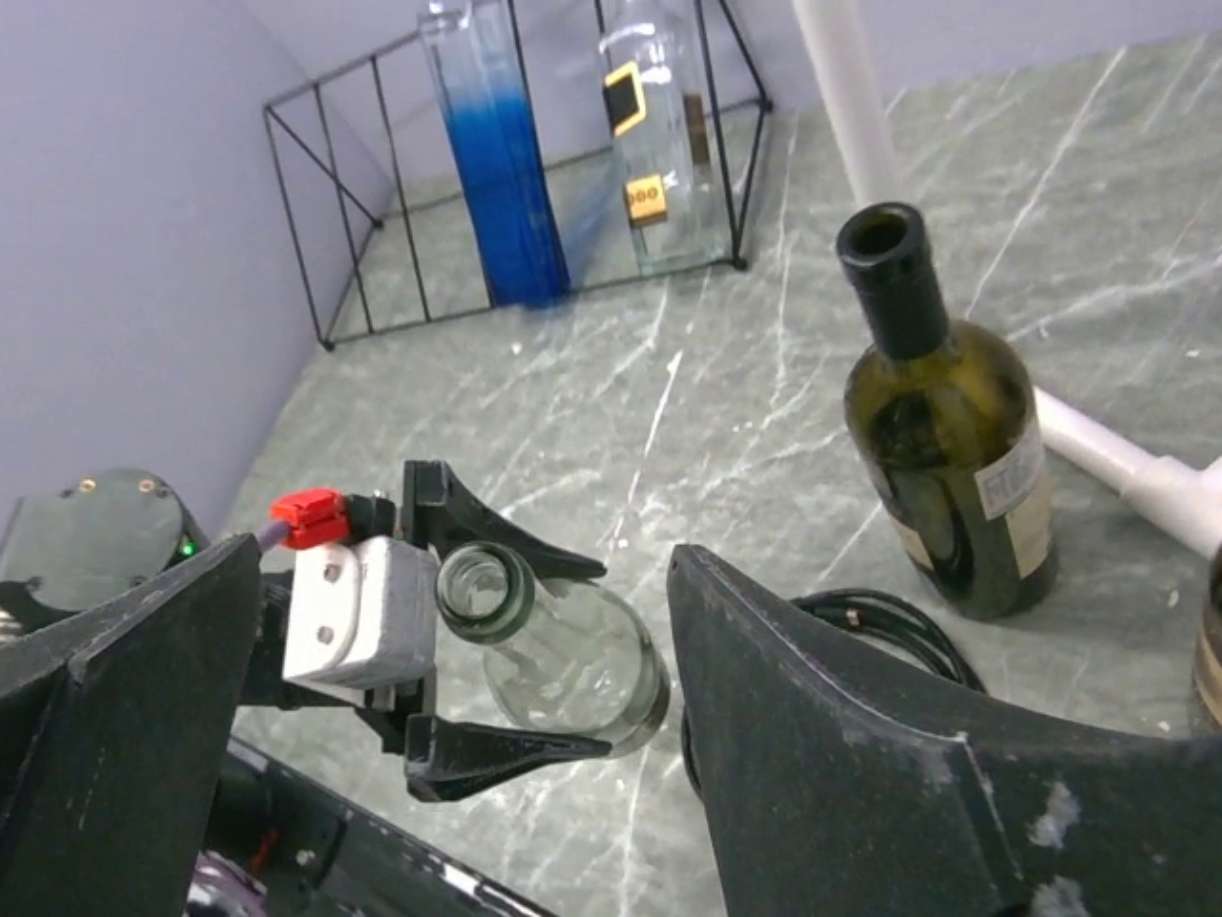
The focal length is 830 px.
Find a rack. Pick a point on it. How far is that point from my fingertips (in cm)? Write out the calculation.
Where the fingertips would meet: at (460, 559), depth ≈ 14.9 cm
Rack: at (323, 157), depth ≈ 103.5 cm
Forward = object depth − fingertip depth = 103.5 − 14.9 = 88.6 cm
Right of the fingertips ≈ -20.5 cm
Down from the fingertips ≈ -39.0 cm
Straight-line distance = √(forward² + right² + down²) = √(88.6² + (-20.5)² + (-39.0)²) = 99.0 cm
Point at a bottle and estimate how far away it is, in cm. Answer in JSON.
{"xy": [940, 390], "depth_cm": 33.2}
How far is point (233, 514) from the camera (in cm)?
94.8
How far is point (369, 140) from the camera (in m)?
1.06
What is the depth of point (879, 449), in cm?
36.2
